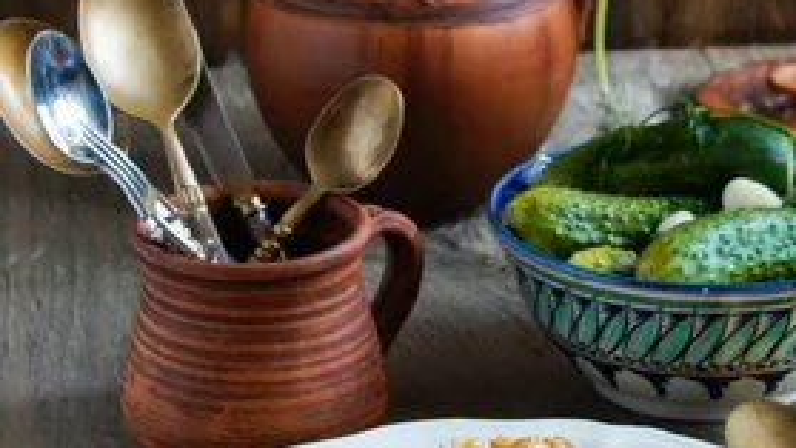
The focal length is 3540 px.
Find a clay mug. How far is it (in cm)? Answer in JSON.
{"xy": [266, 338], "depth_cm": 119.8}
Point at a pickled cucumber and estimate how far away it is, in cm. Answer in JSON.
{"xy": [757, 246], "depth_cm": 123.6}
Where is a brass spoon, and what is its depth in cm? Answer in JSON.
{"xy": [146, 64], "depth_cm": 129.4}
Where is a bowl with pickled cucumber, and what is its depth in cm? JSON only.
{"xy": [706, 258], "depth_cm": 122.6}
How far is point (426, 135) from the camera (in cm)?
142.1
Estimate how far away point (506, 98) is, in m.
1.430
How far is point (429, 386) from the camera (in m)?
1.299
